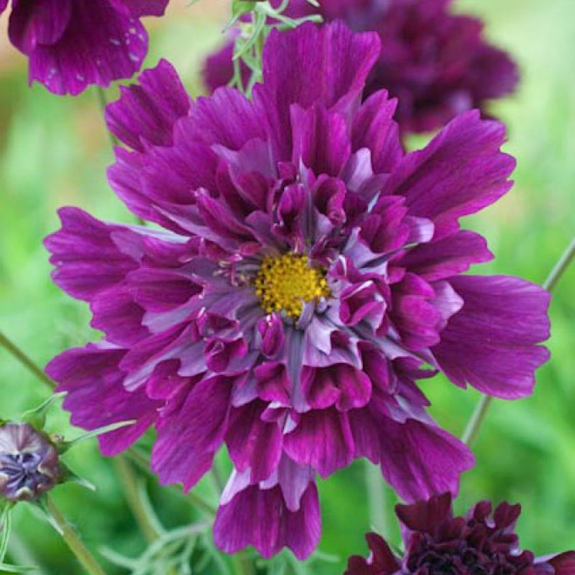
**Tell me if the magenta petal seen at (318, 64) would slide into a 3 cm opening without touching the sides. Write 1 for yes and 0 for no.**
1

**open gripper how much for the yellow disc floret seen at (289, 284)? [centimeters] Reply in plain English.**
Edge to edge, the yellow disc floret seen at (289, 284) spans 1.1 cm.

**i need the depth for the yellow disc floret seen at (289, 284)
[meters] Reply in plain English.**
From where the picture was taken, the yellow disc floret seen at (289, 284) is about 0.250 m away.

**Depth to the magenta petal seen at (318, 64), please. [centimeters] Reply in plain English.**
From the viewpoint of this photo, the magenta petal seen at (318, 64) is 23.2 cm away.

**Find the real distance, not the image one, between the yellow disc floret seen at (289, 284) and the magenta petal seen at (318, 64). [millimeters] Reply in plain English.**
In the real scene, the yellow disc floret seen at (289, 284) and the magenta petal seen at (318, 64) are separated by 36 mm, point to point.

